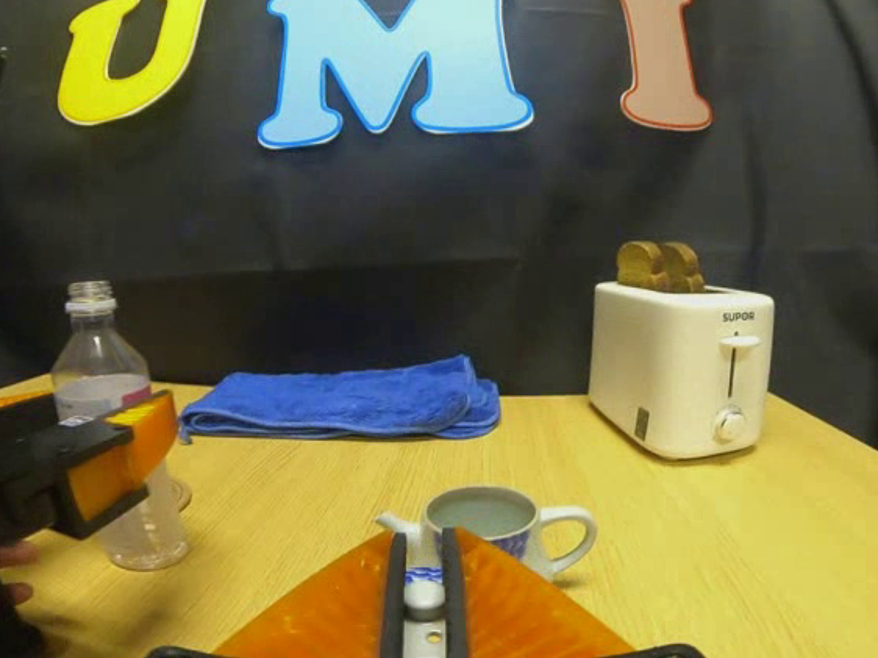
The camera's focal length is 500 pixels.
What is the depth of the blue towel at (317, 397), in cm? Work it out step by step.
Real span ≈ 33.7 cm
Opposite edges: (203, 397), (497, 397)
Span in the image = 497 − 203 = 294 px
Distance = focal length × real span ÷ span in the image = 500 × 33.7 ÷ 294 = 57.3 cm
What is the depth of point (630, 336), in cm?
45.9
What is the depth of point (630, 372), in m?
0.45
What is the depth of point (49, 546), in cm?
24.8
